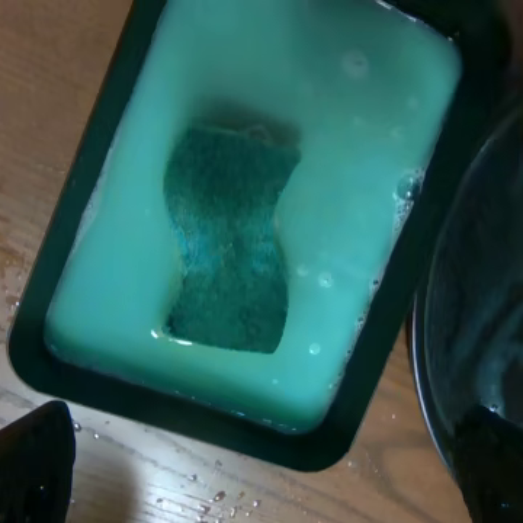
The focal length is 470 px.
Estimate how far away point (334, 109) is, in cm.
27.0
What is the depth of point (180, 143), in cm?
25.4
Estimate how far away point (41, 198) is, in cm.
25.6
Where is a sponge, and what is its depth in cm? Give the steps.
Position in the image: (230, 169)
Edges: (217, 346), (235, 131)
Apparent size = √((235 - 217)² + (346 - 131)²) = 216 px
True size ≈ 11.5 cm
Distance = focal length · true size / apparent size = 470 · 11.5 / 216 = 25.0 cm
